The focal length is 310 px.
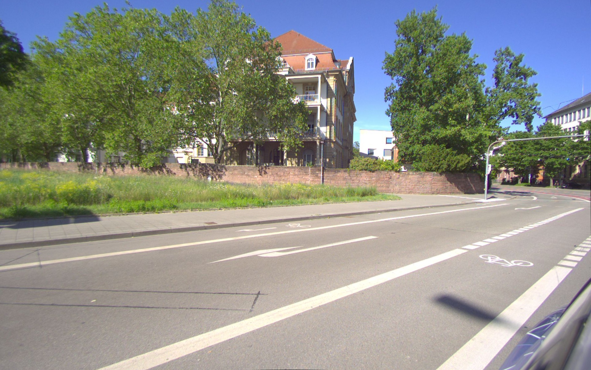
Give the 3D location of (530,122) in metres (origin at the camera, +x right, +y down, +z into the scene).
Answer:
(23.84, -5.69, 30.55)

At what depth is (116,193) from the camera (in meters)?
12.0

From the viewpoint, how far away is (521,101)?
30052mm

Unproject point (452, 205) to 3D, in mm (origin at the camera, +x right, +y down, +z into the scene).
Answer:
(10326, 1493, 19625)

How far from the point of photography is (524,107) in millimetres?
30466

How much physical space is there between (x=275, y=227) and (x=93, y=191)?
24.2 feet

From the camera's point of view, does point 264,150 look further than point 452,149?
Yes

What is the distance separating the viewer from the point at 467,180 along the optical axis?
34448 mm

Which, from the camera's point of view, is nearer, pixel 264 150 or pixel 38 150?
pixel 264 150

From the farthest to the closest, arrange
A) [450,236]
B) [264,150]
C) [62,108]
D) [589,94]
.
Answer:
[589,94] → [264,150] → [62,108] → [450,236]

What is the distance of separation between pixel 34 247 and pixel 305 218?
8.15 meters

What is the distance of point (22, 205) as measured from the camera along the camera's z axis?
991 centimetres

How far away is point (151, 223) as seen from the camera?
9171 millimetres

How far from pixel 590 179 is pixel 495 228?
85.5 m

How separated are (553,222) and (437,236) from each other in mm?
7033

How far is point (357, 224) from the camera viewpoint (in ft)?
34.6

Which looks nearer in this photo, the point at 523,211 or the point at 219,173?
the point at 523,211

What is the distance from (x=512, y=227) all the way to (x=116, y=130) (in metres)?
34.6

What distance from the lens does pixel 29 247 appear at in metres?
6.62

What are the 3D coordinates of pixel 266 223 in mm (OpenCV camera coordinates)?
(-896, 1401, 10729)

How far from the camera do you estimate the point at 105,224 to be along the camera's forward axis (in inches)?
344

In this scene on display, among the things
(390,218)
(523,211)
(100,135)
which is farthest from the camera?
(100,135)

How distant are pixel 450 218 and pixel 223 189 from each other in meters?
11.4
